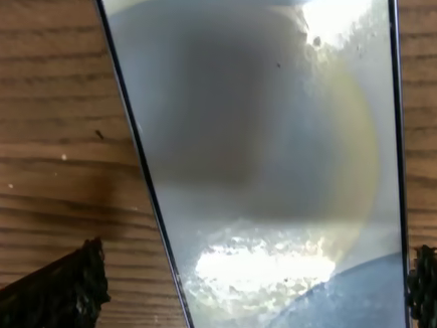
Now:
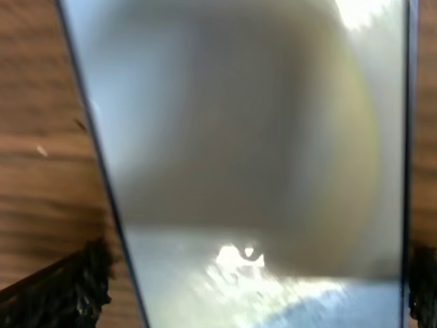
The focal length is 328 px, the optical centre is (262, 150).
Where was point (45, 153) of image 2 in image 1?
[66, 159]
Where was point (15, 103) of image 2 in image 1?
[42, 115]
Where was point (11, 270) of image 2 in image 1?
[28, 263]
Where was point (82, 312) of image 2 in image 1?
on the gripper
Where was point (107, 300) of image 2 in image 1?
on the gripper
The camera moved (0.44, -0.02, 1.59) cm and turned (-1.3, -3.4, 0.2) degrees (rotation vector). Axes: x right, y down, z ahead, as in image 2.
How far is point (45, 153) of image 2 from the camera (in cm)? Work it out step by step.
Match in image 1: (66, 159)
Lens distortion: small
Corrected for the turn = (66, 159) rotated by (1.3, 3.4, -0.2) degrees = (92, 152)
Disparity in x = 92 - 45 = 47 px
Pixels from centre = 92 - 262 = -170 px
Depth = (focal length * move right - pixels from centre * move ahead) / disparity = (328 * 0.44 - (-170) * 1.59) / 47 = (144.32 - (-270.3)) / 47 = 414.62 / 47 = 8.8 cm
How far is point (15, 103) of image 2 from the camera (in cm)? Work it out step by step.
Match in image 1: (42, 115)
Lens distortion: small
Corrected for the turn = (42, 115) rotated by (1.3, 3.4, -0.2) degrees = (69, 110)
Disparity in x = 69 - 15 = 54 px
Pixels from centre = 69 - 262 = -193 px
Depth = (focal length * move right - pixels from centre * move ahead) / disparity = (328 * 0.44 - (-193) * 1.59) / 54 = (144.32 - (-306.87)) / 54 = 451.19 / 54 = 8.4 cm
